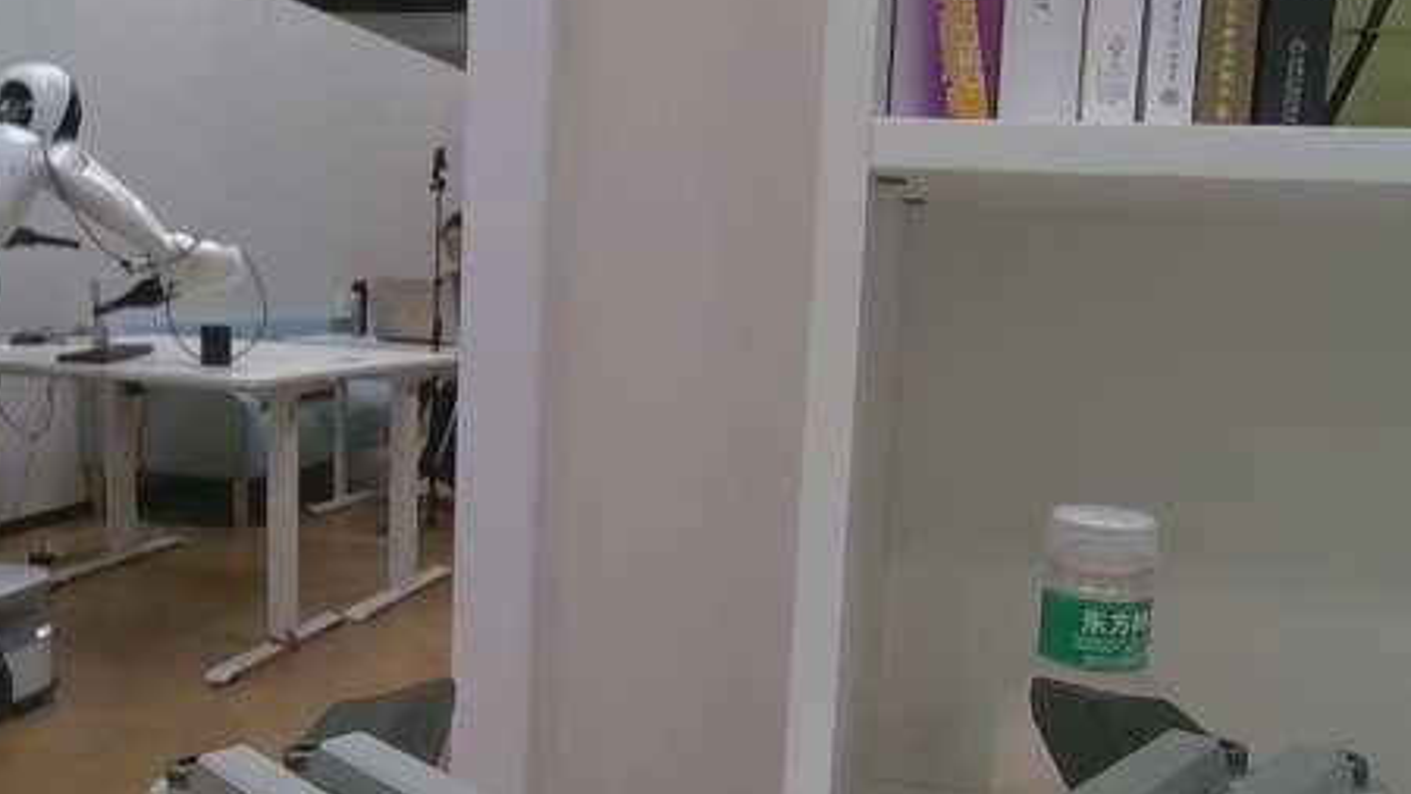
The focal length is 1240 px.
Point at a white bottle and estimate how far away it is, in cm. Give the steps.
Location: (1099, 572)
Edges: (1037, 648), (1150, 676)
Size in pixels = √((1150 - 1037)² + (676 - 648)²) = 116 px
Physical size ≈ 4.3 cm
Distance from the camera = focal length × physical size / size in pixels = 1240 × 4.3 / 116 = 46.0 cm
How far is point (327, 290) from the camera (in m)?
5.880
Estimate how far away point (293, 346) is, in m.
3.890
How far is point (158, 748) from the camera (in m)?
2.553
